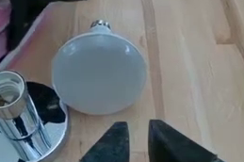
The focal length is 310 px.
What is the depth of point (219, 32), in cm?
38.7
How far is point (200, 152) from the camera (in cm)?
8.0
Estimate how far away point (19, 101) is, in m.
0.26
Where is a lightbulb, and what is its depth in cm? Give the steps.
Pixel: (98, 74)
Edges: (66, 41), (130, 105)
Size in the image = √((130 − 66)² + (105 − 41)²) = 91 px
Actual size ≈ 8.9 cm
Distance = focal length × actual size ÷ size in the image = 310 × 8.9 ÷ 91 = 30.3 cm
